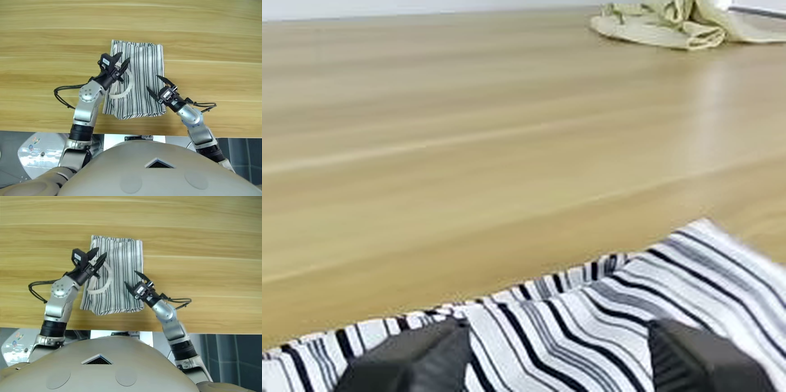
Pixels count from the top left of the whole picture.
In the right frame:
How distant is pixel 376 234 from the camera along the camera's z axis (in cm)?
27.4

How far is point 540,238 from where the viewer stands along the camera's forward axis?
275 mm

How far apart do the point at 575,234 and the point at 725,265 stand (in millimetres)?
78

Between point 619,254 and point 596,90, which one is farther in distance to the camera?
point 596,90

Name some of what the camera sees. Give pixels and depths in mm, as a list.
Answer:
- small crumpled beige cloth [686,22]: 740 mm

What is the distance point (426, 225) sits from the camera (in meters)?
0.284

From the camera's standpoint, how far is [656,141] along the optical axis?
0.402 m

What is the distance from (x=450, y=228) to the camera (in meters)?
0.283

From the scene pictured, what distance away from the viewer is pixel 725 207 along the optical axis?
1.020 feet

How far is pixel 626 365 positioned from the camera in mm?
180

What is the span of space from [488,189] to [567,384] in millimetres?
167

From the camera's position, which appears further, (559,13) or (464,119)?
(559,13)

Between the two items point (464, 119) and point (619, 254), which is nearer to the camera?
point (619, 254)

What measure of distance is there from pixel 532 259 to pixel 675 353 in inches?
7.09

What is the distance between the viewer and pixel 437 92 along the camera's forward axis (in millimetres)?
475

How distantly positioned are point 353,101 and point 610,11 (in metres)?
0.470

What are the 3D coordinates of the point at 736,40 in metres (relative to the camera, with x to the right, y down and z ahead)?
(0.281, -0.202, 0.741)

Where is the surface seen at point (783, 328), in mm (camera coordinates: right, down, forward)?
(101, 51, 202)
